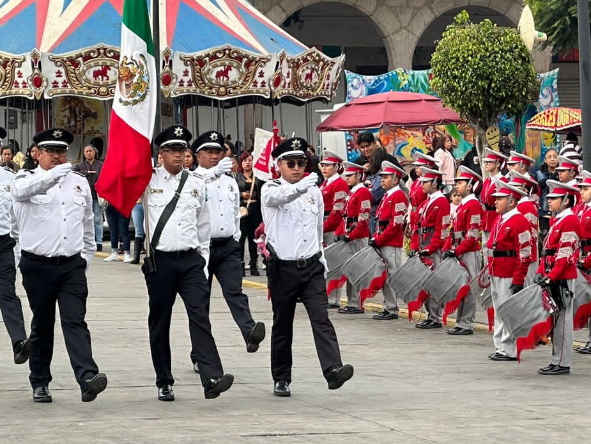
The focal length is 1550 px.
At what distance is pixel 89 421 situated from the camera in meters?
9.98

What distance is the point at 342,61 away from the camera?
92.1ft

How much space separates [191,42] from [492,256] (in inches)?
557

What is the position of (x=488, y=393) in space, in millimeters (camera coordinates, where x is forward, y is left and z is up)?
(11260, -1396, -1237)

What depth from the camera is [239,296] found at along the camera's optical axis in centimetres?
1295

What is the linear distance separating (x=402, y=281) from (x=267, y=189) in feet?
14.4

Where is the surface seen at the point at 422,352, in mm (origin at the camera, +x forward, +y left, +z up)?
(13768, -1119, -1150)

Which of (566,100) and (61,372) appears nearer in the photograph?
(61,372)

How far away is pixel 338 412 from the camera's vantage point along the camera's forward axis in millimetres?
10348

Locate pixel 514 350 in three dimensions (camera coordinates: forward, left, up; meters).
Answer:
(13.24, -1.87, -1.10)

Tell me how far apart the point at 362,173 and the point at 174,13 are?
34.7ft

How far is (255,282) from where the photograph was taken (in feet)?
67.1

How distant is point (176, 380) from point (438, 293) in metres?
3.84

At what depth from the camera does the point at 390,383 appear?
11.8 m

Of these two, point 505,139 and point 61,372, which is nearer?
point 61,372

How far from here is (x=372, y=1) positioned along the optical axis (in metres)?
36.6

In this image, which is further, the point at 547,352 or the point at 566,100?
the point at 566,100

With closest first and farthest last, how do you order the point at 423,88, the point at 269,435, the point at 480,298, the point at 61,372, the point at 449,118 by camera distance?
the point at 269,435, the point at 61,372, the point at 480,298, the point at 449,118, the point at 423,88

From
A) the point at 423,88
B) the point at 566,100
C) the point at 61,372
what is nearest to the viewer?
the point at 61,372

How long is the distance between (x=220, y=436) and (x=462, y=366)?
3.78 m

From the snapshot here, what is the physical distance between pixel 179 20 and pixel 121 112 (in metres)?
15.9

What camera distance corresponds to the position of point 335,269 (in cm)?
1691

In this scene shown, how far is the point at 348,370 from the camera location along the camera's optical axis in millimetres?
11011
